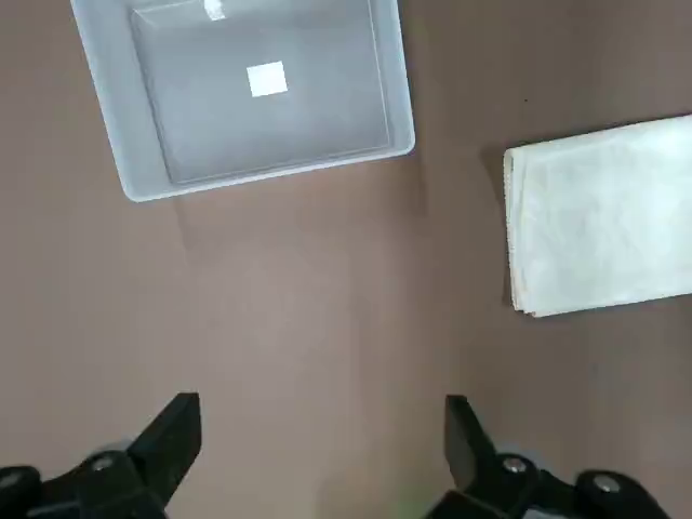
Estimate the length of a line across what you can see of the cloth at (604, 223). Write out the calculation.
True span ~ 23.9 cm
Opposite edges: (591, 134), (616, 304)
Apparent span = sqrt((616 - 591)**2 + (304 - 134)**2) = 172 px
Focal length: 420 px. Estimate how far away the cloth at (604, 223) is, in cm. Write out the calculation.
Depth = focal length * true span / apparent span = 420 * 23.9 / 172 = 58.4 cm
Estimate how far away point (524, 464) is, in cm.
9.5
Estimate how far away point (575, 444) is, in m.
0.645
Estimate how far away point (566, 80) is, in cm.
53.2
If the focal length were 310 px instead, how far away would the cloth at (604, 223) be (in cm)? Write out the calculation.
Depth = focal length * true span / apparent span = 310 * 23.9 / 172 = 43.1 cm
